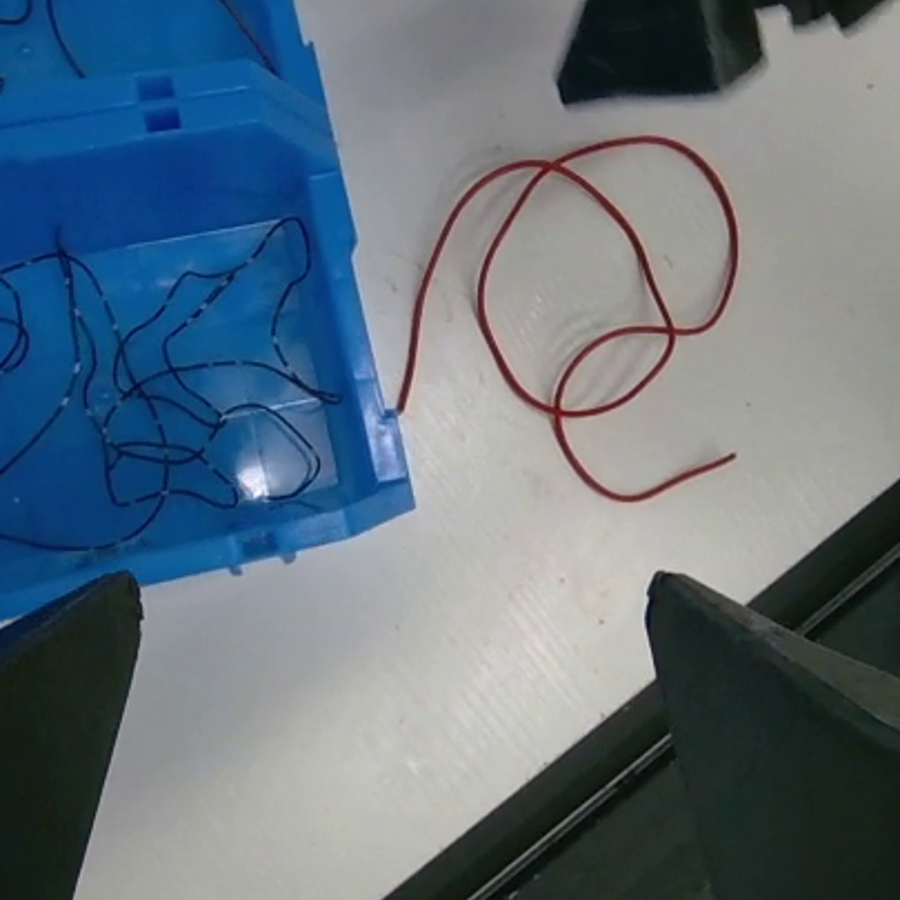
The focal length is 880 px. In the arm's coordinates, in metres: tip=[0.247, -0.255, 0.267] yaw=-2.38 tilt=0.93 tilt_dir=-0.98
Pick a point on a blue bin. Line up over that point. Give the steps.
Blue bin: pixel (27, 334)
Where the gripper would land: (306, 553)
Error right in the picture ≈ -0.108 m
Error up in the picture ≈ 0.089 m
Picture right, in the arm's axes = (cos(yaw), sin(yaw)) = (cos(-2.38), sin(-2.38)) = (-0.724, -0.690)
Picture up, in the arm's axes = (-sin(yaw), cos(yaw)) = (0.690, -0.724)
Move = error right * picture right + error up * picture up = -0.108 * (-0.724, -0.690) + 0.089 * (0.690, -0.724) = (0.140, 0.010) m
Target = tip + move = (0.247, -0.255) + (0.140, 0.010) = (0.387, -0.245) m
Length of the move = sqrt(0.140^2 + 0.010^2) = 0.140 m
Already lined up (within 0.02 m)? 0.140 >= 0.02, so no
